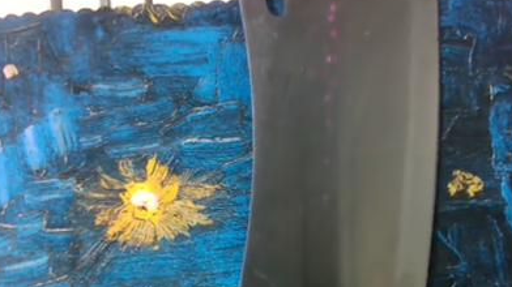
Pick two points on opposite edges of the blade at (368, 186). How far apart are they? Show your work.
Actual span ≈ 8.0 cm
Edges: (253, 185), (434, 187)
Apparent span = sqrt((434 - 253)^2 + (187 - 185)^2) = 181 px
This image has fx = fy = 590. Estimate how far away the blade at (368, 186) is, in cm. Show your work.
Distance from the camera = focal length * actual span / apparent span = 590 * 8.0 / 181 = 26.1 cm
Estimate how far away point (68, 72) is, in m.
0.255
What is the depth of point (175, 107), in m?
0.258
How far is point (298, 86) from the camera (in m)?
0.255
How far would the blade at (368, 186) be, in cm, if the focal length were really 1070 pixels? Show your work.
Distance from the camera = focal length * actual span / apparent span = 1070 * 8.0 / 181 = 47.3 cm
